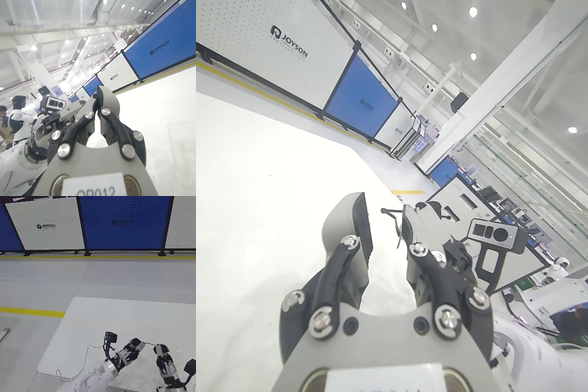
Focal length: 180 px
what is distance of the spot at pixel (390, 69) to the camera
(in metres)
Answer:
Around 4.74 m.
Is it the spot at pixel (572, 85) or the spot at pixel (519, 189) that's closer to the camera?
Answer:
The spot at pixel (572, 85), I think.
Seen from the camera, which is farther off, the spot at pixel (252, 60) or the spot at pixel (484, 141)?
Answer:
That would be the spot at pixel (484, 141).
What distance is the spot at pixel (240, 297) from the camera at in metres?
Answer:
Roughly 0.15 m.
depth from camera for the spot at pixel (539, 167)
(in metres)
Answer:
About 4.55 m.
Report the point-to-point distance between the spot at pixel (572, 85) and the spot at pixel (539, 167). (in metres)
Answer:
Roughly 2.28 m.
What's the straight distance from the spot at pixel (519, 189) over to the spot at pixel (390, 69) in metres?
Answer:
About 4.77 m apart.
